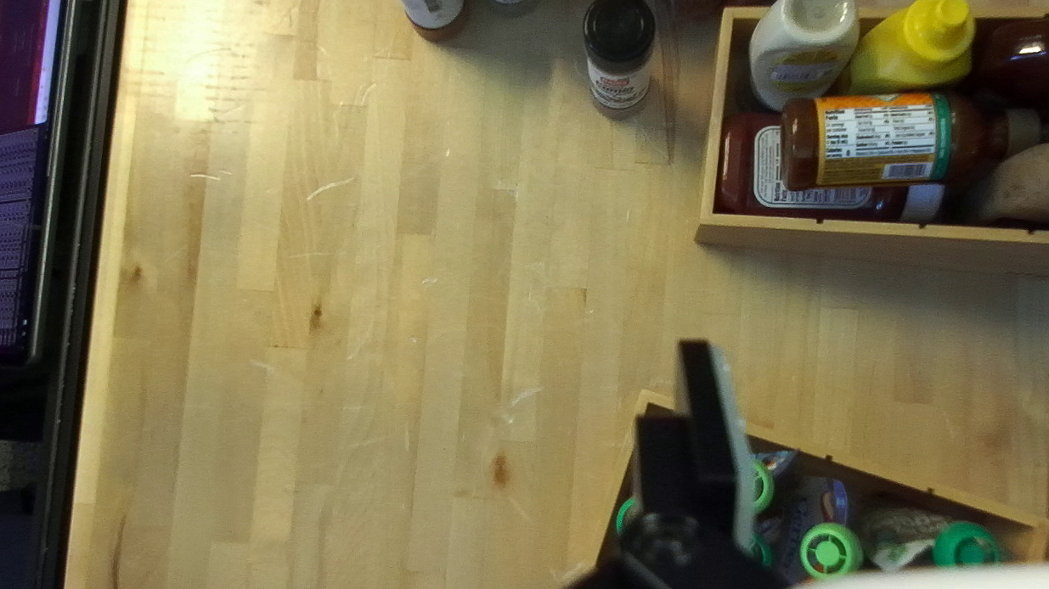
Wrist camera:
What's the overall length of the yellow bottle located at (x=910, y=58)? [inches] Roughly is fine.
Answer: 3 in.
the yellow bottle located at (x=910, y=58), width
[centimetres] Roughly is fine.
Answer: 4 cm.
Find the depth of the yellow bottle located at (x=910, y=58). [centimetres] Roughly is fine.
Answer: 51 cm.
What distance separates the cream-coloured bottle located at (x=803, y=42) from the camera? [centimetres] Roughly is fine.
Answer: 50 cm.
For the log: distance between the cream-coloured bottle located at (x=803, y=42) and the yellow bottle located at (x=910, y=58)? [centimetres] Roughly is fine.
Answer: 6 cm.
